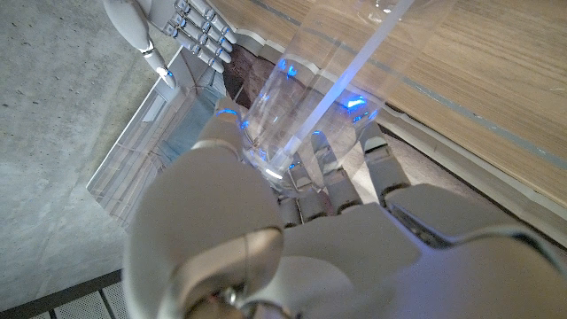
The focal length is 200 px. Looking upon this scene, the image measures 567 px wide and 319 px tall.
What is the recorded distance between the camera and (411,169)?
14.39 inches

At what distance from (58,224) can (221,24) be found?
1128 mm

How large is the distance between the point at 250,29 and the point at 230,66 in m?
0.126

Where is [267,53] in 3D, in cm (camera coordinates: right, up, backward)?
(-5.2, 32.1, -59.3)

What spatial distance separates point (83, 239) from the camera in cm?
100.7

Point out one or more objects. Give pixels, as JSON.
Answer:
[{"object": "transparent bottle", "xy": [297, 97]}]

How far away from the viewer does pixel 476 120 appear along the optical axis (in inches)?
10.59

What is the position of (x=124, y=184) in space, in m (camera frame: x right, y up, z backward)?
(-0.698, -0.062, -0.857)

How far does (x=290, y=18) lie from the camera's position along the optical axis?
15.30 inches

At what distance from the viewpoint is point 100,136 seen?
2.604 feet

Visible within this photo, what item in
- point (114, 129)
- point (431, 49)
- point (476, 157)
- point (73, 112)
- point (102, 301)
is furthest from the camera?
point (102, 301)

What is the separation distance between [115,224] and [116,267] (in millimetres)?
420

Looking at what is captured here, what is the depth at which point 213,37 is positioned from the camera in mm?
367

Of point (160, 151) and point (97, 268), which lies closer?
point (160, 151)

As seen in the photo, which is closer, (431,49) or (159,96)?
(431,49)

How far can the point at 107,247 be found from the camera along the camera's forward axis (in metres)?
1.155

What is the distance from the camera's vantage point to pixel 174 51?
0.803 m

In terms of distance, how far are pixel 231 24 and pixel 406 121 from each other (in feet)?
2.372
